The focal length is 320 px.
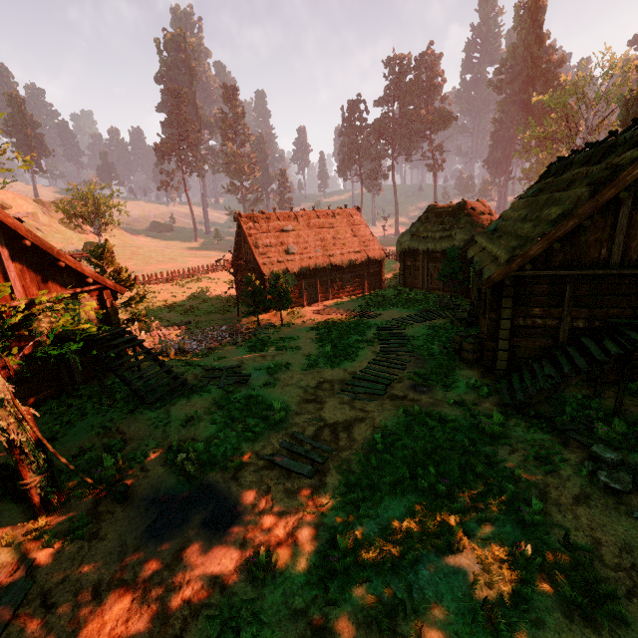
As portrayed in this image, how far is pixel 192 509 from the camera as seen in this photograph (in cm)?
677

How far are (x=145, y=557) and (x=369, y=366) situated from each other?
9079 mm

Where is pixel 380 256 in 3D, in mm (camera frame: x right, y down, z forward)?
(5724, -5817, 29781)

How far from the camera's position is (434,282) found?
2511 cm

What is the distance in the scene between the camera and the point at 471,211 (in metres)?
22.8

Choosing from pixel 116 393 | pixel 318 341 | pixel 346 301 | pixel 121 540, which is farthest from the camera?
pixel 346 301

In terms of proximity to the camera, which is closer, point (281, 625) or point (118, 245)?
point (281, 625)

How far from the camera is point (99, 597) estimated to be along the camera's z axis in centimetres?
524

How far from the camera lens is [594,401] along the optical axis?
936 centimetres

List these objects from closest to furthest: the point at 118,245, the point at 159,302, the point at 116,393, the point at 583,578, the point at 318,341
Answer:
the point at 583,578
the point at 116,393
the point at 318,341
the point at 159,302
the point at 118,245

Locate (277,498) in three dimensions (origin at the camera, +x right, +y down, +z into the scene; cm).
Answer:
(-88, 384, 682)

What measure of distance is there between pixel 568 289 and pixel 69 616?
45.6ft

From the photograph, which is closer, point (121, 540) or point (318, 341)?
point (121, 540)

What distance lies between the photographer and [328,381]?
12.0 meters

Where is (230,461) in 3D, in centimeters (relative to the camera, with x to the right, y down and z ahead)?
(-216, 347, 779)

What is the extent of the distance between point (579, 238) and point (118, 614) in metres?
14.1

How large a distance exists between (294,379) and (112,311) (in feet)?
28.0

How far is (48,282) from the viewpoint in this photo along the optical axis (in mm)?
12078

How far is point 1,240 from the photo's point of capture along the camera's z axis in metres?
10.6

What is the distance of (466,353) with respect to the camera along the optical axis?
12.4 m

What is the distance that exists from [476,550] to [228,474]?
5273 mm

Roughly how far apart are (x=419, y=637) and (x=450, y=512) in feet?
7.10

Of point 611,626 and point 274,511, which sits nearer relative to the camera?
point 611,626
